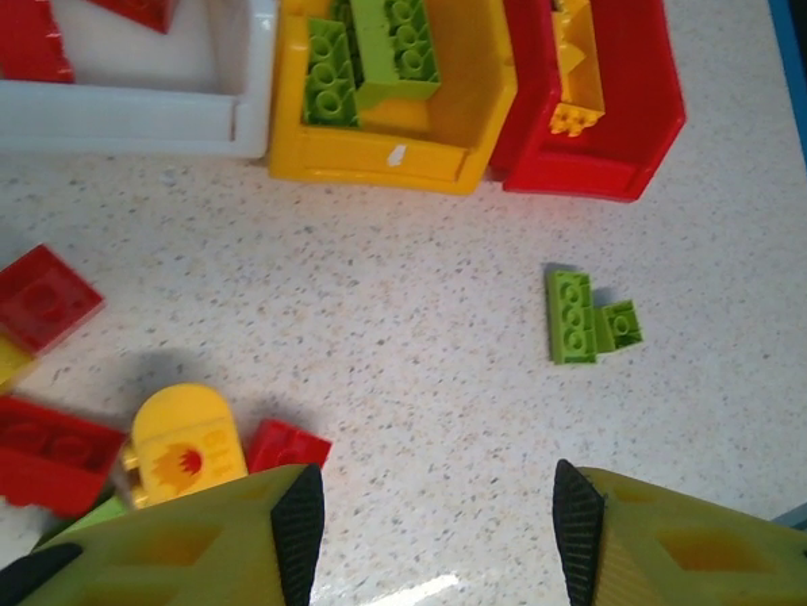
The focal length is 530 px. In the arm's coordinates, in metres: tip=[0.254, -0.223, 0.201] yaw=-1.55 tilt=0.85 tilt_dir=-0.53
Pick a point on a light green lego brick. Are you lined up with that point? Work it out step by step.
Light green lego brick: pixel (385, 19)
Where the gripper would land if it went straight down: (245, 446)
Error right in the picture ≈ 0.052 m
Error up in the picture ≈ 0.234 m
Picture right, in the arm's axes = (cos(yaw), sin(yaw)) = (cos(-1.55), sin(-1.55)) = (0.021, -1.000)
Picture up, in the arm's axes = (-sin(yaw), cos(yaw)) = (1.000, 0.021)
Move = error right × picture right + error up × picture up = 0.052 × (0.021, -1.000) + 0.234 × (1.000, 0.021) = (0.235, -0.047) m
Target = tip + move = (0.254, -0.223) + (0.235, -0.047) = (0.489, -0.270) m
Length of the move = √(0.235² + (-0.047)²) = 0.240 m
Lined up (within 0.02 m)? 0.240 ≥ 0.02, so no
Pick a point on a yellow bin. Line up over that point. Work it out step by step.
Yellow bin: pixel (434, 145)
Where the gripper would land if it went straight down: (245, 446)
Error right in the picture ≈ 0.079 m
Error up in the picture ≈ 0.157 m
Picture right, in the arm's axes = (cos(yaw), sin(yaw)) = (cos(-1.55), sin(-1.55)) = (0.021, -1.000)
Picture up, in the arm's axes = (-sin(yaw), cos(yaw)) = (1.000, 0.021)
Move = error right × picture right + error up × picture up = 0.079 × (0.021, -1.000) + 0.157 × (1.000, 0.021) = (0.159, -0.076) m
Target = tip + move = (0.254, -0.223) + (0.159, -0.076) = (0.413, -0.299) m
Length of the move = √(0.159² + (-0.076)²) = 0.176 m
Lined up before moving (within 0.02 m)? 0.176 ≥ 0.02, so no
